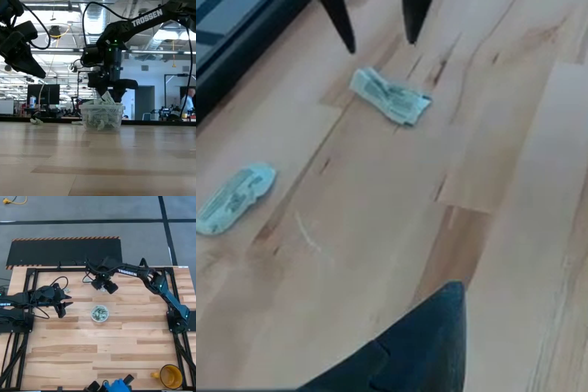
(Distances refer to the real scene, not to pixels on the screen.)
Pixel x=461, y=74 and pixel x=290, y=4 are 170mm apart.
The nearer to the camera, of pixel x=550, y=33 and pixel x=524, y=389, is pixel x=524, y=389.
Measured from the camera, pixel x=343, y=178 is 316mm away.
